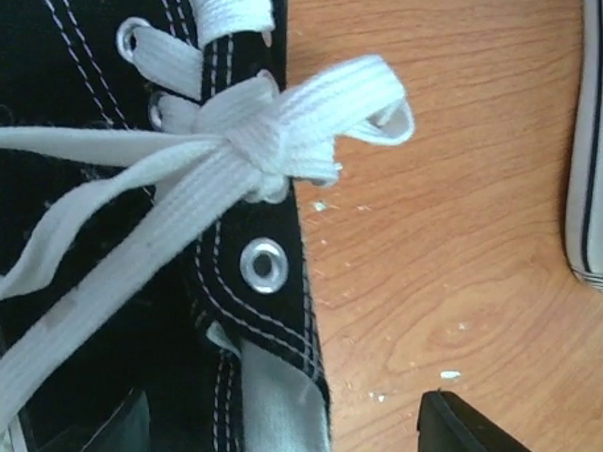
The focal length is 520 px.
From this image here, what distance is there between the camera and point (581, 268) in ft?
0.786

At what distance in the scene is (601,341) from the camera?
264mm

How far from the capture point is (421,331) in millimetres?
195

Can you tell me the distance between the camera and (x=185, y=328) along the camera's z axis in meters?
0.113

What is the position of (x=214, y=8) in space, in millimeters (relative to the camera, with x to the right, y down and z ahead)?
(-16, -40, 96)

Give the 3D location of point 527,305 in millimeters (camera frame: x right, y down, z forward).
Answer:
(100, 35, 231)

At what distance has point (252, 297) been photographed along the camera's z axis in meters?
0.094

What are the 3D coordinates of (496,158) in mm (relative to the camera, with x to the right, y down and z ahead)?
(82, -28, 220)

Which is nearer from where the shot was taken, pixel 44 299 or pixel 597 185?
pixel 44 299

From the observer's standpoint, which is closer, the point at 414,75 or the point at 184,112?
the point at 184,112

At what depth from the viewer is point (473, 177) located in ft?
0.695

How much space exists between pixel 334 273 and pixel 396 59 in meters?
0.081

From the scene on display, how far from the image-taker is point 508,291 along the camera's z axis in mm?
224

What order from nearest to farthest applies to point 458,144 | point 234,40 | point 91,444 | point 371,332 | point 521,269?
point 91,444
point 234,40
point 371,332
point 458,144
point 521,269

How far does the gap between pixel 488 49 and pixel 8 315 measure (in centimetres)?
20.3

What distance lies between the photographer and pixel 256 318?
94mm

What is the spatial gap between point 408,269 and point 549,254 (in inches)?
3.48

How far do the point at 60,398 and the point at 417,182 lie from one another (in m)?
0.141

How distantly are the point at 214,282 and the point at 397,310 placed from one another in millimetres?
111

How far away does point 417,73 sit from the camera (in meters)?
0.195

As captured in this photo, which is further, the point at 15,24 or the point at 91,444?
the point at 15,24

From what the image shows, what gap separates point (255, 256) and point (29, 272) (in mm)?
38

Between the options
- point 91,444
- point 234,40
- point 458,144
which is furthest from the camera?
point 458,144
